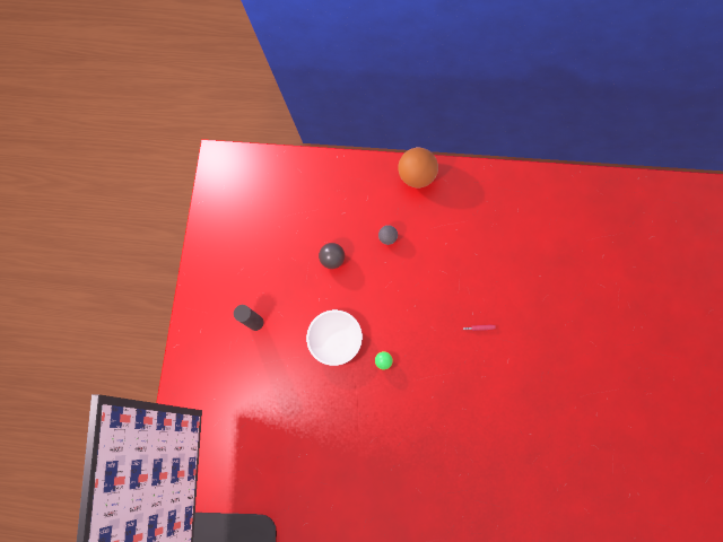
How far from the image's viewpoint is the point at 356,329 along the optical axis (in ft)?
3.75

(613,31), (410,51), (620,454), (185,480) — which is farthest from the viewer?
(410,51)

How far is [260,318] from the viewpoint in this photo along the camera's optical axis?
3.785ft

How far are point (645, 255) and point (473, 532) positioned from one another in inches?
19.71

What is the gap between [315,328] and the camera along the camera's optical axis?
1.15 meters

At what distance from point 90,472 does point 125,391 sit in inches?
55.04

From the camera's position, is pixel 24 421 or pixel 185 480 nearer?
pixel 185 480

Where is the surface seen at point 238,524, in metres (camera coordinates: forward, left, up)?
(1.097, 0.185, -0.382)

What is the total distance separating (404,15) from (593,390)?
80.6cm

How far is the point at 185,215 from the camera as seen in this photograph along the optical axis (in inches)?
83.25

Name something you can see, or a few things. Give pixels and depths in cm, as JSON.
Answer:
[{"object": "ball", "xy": [418, 167], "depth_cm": 114.6}, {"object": "cylinder", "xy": [249, 317], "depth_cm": 109.1}, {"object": "bowl", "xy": [333, 338], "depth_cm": 115.6}]

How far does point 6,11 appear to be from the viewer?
233.8cm

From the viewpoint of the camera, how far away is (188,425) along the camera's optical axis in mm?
943

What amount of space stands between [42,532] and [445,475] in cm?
135.2

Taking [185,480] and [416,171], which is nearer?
[185,480]

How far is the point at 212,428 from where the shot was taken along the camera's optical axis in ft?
3.76

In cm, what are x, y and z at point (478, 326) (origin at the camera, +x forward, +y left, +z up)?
(113.4, -18.2, -8.7)

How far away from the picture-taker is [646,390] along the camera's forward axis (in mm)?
1095
